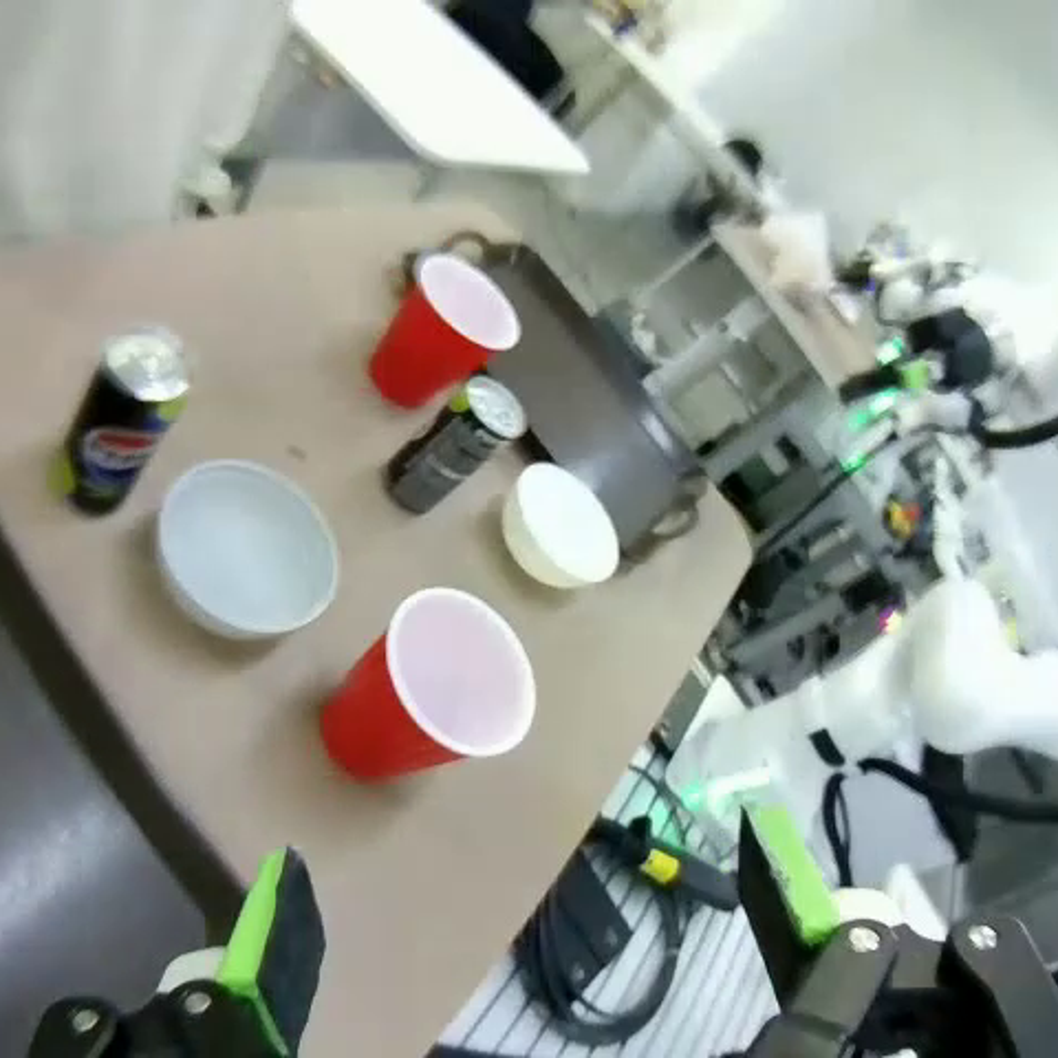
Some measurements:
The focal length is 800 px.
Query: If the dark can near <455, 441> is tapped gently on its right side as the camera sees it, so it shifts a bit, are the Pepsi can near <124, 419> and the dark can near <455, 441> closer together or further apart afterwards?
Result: closer together
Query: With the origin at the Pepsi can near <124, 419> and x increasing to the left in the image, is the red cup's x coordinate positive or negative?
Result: negative
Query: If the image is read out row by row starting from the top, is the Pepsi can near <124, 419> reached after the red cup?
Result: no
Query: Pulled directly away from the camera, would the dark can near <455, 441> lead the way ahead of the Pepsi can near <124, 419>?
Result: yes
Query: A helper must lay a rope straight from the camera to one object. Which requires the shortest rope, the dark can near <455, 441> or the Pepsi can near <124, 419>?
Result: the Pepsi can
